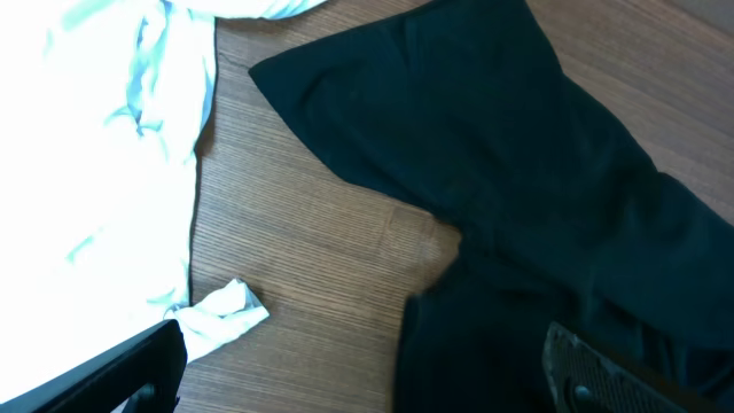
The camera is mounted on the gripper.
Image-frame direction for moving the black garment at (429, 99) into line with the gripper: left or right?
left
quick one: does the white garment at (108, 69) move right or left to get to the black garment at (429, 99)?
right
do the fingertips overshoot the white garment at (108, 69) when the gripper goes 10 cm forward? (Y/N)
N
